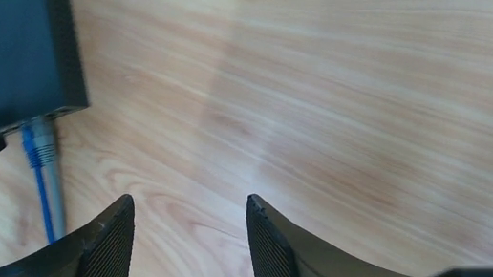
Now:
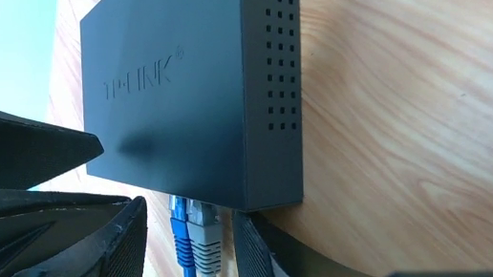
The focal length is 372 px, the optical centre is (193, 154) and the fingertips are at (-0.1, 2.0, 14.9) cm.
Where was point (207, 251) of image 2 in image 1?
[48, 148]
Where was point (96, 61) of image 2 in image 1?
out of view
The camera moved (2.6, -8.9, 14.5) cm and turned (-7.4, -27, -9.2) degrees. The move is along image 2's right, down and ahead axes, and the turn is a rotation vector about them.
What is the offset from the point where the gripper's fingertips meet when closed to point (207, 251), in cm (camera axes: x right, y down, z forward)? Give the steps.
Match in image 1: (48, 148)
Lens distortion: small
Corrected for the turn = (48, 148) rotated by (7.4, 27, 9.2) degrees = (236, 93)
Disparity in y = 93 - 251 = -158 px
Pixels from centre = 93 - 154 = -61 px
Depth = (focal length * move down - pixels from centre * move ahead) / disparity = (372 * (-8.9) - (-61) * 14.5) / (-158) = (-3310.8 - (-884.5)) / (-158) = -2426.3 / (-158) = 15.4 cm
Right of the camera = (x - centre x) * depth / focal length = (207 - 193) * 15.4 / 372 = 0.6 cm
Down from the camera = (y - centre y) * depth / focal length = (251 - 154) * 15.4 / 372 = 4.0 cm
From the fingertips = (right, down, depth) - fingertips = (0.6, 4.0, 15.4) - (-0.1, 2.0, 14.9) = (0.7, 2.0, 0.5) cm
Between the fingers? maybe
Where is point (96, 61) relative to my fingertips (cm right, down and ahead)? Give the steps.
Match in image 1: out of view, so can't triangulate
Estimated depth: about 20.8 cm
Right of the camera = (x - centre x) * depth / focal length = (96 - 193) * 20.8 / 372 = -5.4 cm
Down from the camera = (y - centre y) * depth / focal length = (61 - 154) * 20.8 / 372 = -5.2 cm
From the fingertips = (right, down, depth) - fingertips = (-5.4, -5.2, 20.8) - (-0.1, 2.0, 14.9) = (-5.3, -7.2, 5.9) cm
Between the fingers? no
